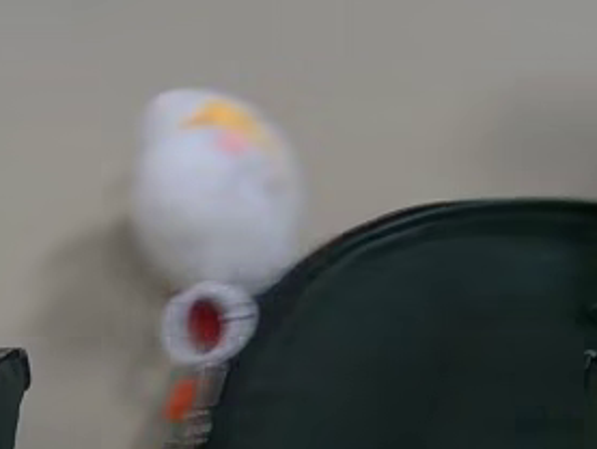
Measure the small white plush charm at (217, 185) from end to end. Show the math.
True size ~ 5.1 cm
Edges: (212, 281), (222, 96)
Size in pixels = sqrt((222 - 212)**2 + (281 - 96)**2) = 185 px
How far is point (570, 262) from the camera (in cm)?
23.2
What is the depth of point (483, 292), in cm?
22.5
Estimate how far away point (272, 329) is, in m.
0.22
